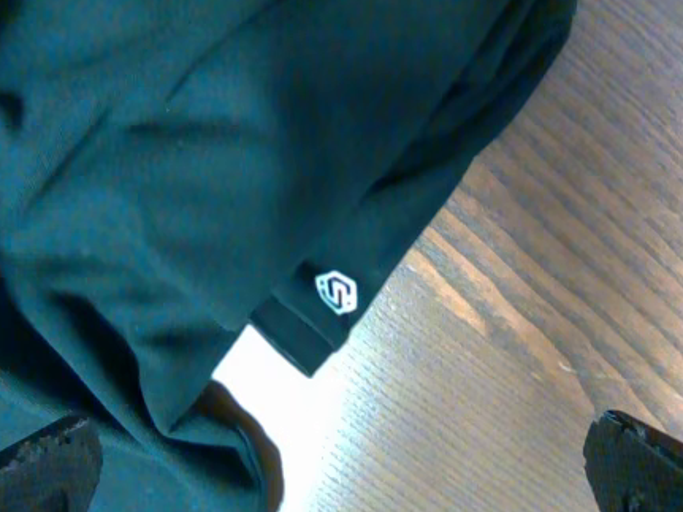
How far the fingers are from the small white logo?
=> 112 millimeters
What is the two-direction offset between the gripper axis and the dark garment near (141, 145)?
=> left 70 millimeters / up 29 millimeters
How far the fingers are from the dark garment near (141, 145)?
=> 132 millimeters
